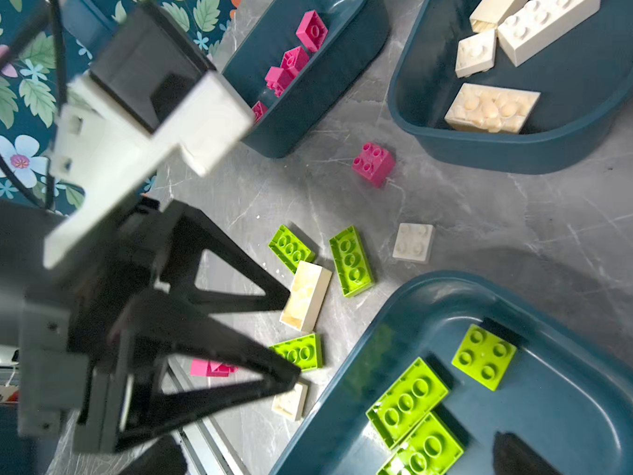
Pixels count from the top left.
If the photo is cropped starting at the lower edge, would the white lego @ x=486, y=108 be removed before the square green brick @ x=483, y=357? Answer: No
Would cropping away the left half of this picture keep the white lego @ x=486, y=108 in view? Answer: Yes
If this photo were flipped upside down, would the square green brick @ x=483, y=357 appear below the white lego @ x=486, y=108? Answer: No
